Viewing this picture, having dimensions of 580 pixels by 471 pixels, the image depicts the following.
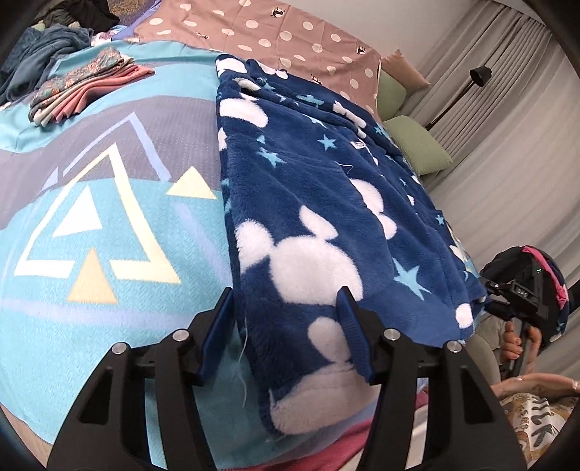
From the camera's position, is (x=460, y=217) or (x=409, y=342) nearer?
(x=409, y=342)

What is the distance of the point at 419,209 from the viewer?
1.004 ft

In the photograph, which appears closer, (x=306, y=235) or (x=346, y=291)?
(x=346, y=291)

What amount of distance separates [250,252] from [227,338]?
0.04 metres

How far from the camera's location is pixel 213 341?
0.07m

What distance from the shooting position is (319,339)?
0.309 feet

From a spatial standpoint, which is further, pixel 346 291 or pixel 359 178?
pixel 359 178

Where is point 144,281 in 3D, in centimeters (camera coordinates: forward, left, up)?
(9.7, 7.5, -2.5)

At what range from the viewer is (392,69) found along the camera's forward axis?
1.12 metres

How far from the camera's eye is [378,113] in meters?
1.29

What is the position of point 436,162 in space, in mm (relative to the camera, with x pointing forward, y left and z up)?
(1028, -863, 420)

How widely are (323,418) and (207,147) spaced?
213 millimetres

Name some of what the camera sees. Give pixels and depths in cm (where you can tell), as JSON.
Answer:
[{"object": "dark blue fleece garment", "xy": [308, 180], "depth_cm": 16.9}, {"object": "dotted sheet", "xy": [272, 32]}, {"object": "teal blanket", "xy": [108, 217], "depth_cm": 10.5}]

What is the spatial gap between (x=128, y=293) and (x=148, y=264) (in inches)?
0.81

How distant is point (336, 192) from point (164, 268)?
5.43 inches

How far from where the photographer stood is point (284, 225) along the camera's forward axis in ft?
0.42

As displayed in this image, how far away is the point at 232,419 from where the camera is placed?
0.08m

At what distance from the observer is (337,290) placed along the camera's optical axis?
11.6 centimetres
